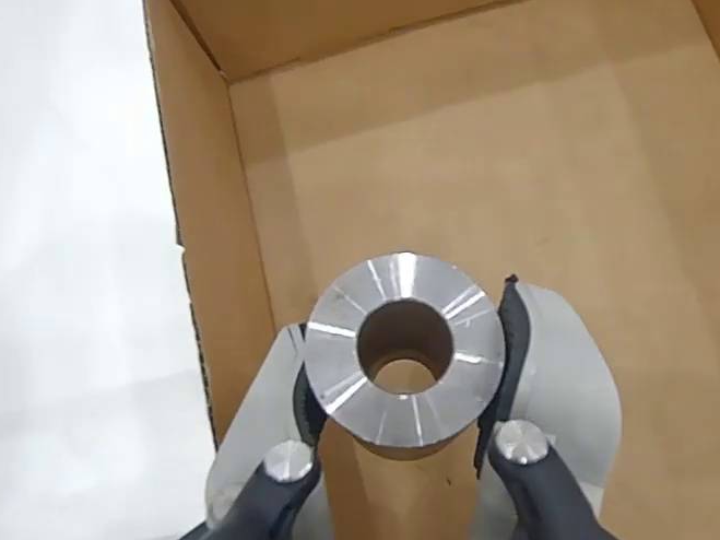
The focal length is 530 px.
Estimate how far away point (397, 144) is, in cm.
20.8
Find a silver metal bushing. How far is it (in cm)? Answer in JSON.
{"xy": [447, 306], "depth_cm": 11.2}
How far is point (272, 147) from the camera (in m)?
0.213
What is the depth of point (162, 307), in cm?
20.9
